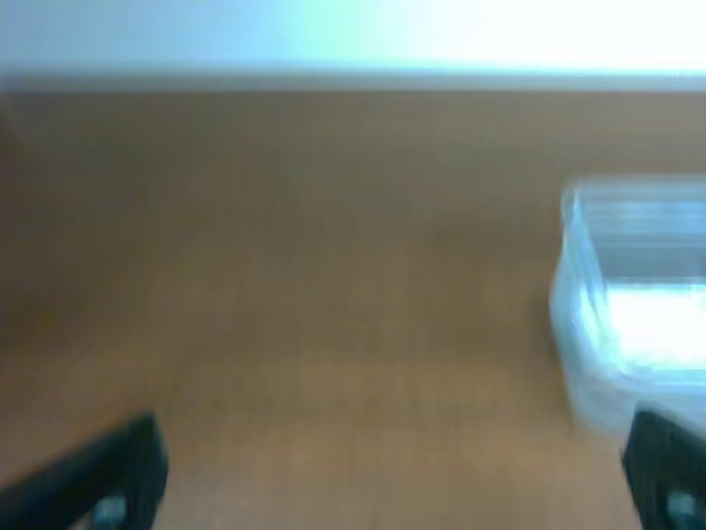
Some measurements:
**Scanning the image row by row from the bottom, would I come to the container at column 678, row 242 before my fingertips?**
No

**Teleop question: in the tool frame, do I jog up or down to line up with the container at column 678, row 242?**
Down

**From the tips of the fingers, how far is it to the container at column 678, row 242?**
Approx. 31.0 cm

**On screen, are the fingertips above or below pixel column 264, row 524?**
Above

